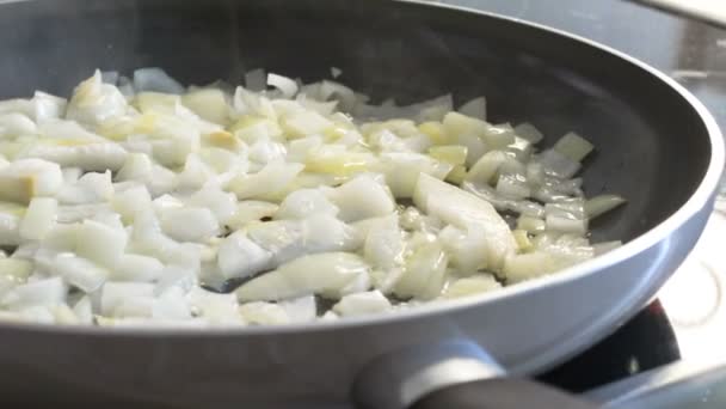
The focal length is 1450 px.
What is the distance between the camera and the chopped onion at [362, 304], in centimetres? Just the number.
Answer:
38.5
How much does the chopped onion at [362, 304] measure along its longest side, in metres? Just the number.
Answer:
0.015
